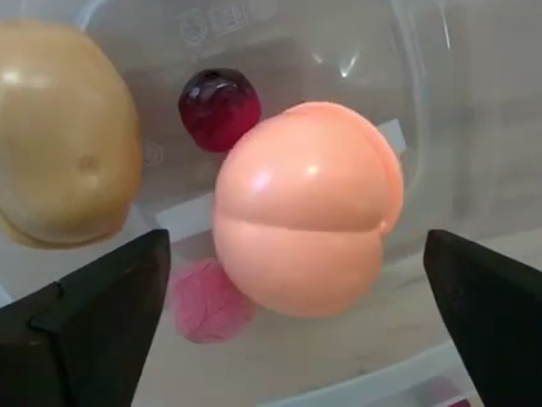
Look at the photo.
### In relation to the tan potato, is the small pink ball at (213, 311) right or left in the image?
Right

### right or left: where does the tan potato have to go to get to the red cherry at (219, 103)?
Right

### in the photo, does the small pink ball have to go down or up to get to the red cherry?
Up

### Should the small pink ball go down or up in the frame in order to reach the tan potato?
Up

